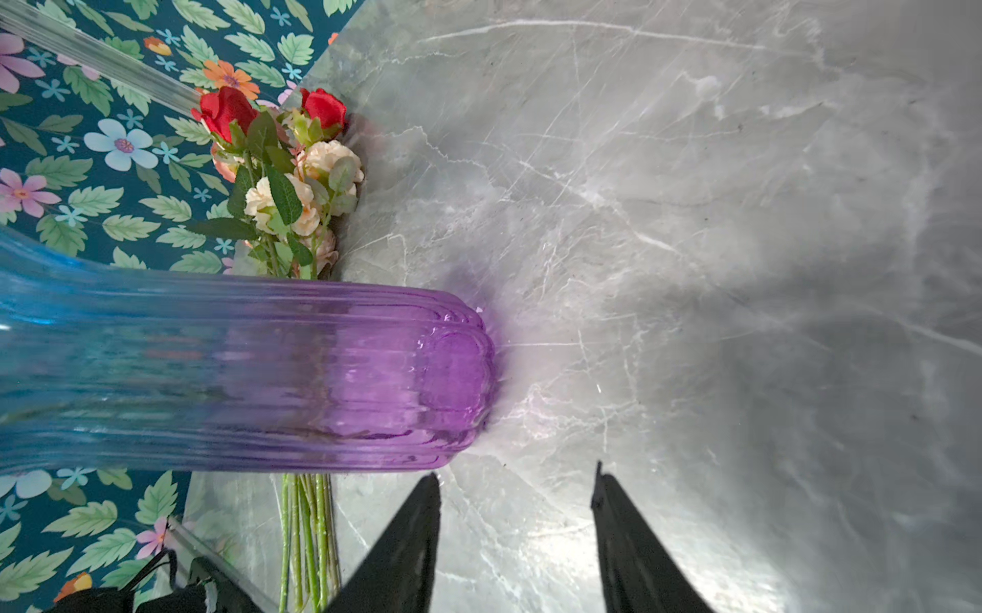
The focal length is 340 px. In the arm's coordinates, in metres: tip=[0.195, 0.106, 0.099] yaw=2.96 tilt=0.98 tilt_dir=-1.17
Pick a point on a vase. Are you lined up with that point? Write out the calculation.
Vase: at (182, 371)
Where the gripper would land if lowered vertically: (631, 458)
Gap right in the image ≈ -0.140 m
Gap up in the image ≈ 0.036 m
Image right, in the arm's axes = (cos(yaw), sin(yaw)) = (cos(2.96), sin(2.96)) = (-0.984, 0.181)
Image up, in the arm's axes = (-sin(yaw), cos(yaw)) = (-0.181, -0.984)
Move = gap right × image right + gap up × image up = -0.140 × (-0.984, 0.181) + 0.036 × (-0.181, -0.984) = (0.131, -0.061) m
New position = tip + move = (0.195, 0.106) + (0.131, -0.061) = (0.326, 0.045) m
Length of the move = √(0.131² + (-0.061)²) = 0.145 m
Lined up (within 0.02 m)? 0.145 ≥ 0.02, so no
